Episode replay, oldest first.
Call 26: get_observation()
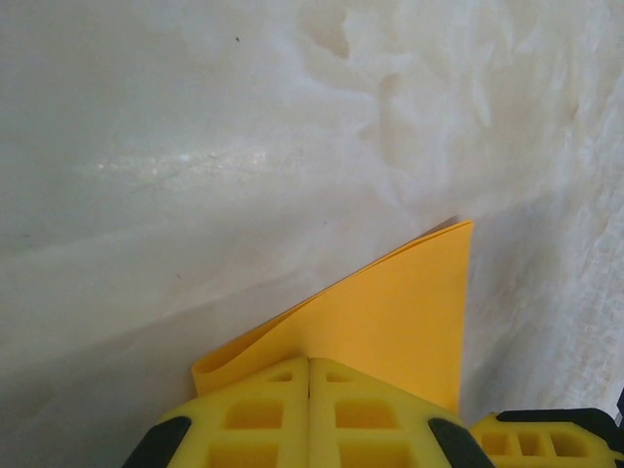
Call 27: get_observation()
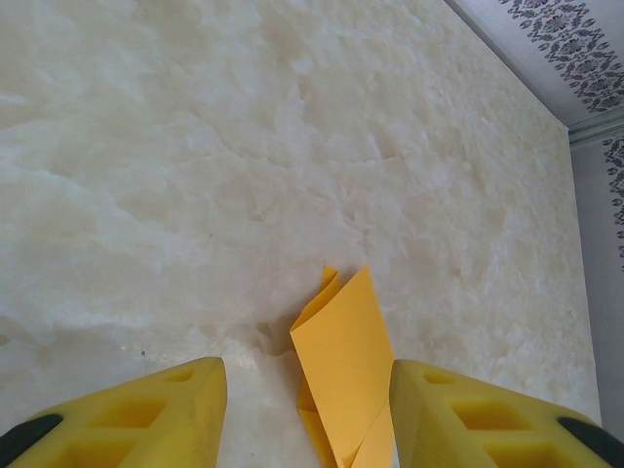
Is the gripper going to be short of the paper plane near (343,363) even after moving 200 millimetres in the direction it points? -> nope
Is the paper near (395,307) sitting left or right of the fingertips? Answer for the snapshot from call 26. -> right
